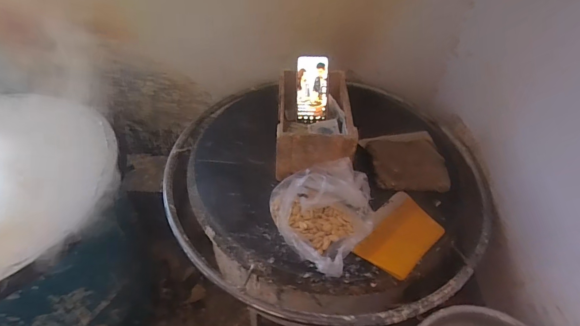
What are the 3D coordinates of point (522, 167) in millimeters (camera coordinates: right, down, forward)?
(524, 10, 788)

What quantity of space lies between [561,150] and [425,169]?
0.26 meters

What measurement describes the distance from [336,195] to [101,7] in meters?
0.97

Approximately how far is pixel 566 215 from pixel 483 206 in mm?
189

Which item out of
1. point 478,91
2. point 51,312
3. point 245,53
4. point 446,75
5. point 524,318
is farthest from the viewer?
point 245,53

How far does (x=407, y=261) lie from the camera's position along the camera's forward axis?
2.170 ft

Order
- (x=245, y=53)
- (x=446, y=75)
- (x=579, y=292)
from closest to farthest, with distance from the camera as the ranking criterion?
(x=579, y=292) < (x=446, y=75) < (x=245, y=53)

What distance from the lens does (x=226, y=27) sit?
1209 millimetres

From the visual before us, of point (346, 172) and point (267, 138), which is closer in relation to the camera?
point (346, 172)

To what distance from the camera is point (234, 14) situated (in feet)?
3.93

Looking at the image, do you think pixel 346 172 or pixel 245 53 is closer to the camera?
pixel 346 172

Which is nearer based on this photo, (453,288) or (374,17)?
(453,288)

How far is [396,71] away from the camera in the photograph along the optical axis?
119.0 cm

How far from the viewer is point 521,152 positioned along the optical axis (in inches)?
31.49

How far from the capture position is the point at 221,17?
3.912 ft

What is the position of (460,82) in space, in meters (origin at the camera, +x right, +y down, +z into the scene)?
(0.518, -0.246, 1.063)

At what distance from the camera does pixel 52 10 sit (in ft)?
3.52

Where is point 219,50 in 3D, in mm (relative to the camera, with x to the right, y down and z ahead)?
(-248, -396, 1233)

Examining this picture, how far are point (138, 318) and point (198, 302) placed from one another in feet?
0.95

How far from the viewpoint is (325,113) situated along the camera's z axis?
865 mm

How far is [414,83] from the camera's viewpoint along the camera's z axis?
1.18 meters

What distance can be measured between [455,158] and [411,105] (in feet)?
0.83

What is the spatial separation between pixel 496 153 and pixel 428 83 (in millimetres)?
373
